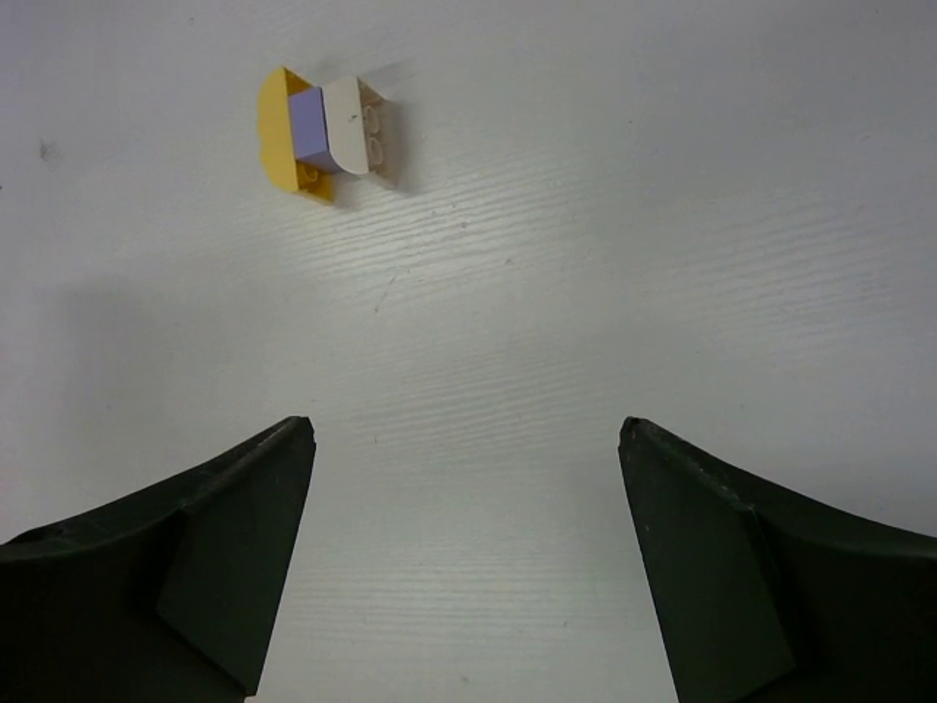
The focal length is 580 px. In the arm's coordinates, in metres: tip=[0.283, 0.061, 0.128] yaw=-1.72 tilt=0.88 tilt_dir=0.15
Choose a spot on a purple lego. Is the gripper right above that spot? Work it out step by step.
Purple lego: pixel (308, 110)
Spot straight below the gripper: (559, 387)
Gap right in the image: about -0.114 m
Gap up in the image: about 0.133 m
Image right, in the arm's axes = (cos(yaw), sin(yaw)) = (cos(-1.72), sin(-1.72)) = (-0.149, -0.989)
Image up, in the arm's axes = (-sin(yaw), cos(yaw)) = (0.989, -0.149)
Move = gap right * image right + gap up * image up = -0.114 * (-0.149, -0.989) + 0.133 * (0.989, -0.149) = (0.149, 0.093) m
New position = tip + move = (0.283, 0.061) + (0.149, 0.093) = (0.432, 0.154) m
Distance to move = sqrt(0.149^2 + 0.093^2) = 0.176 m
Lined up (within 0.02 m)? 0.176 >= 0.02, so no
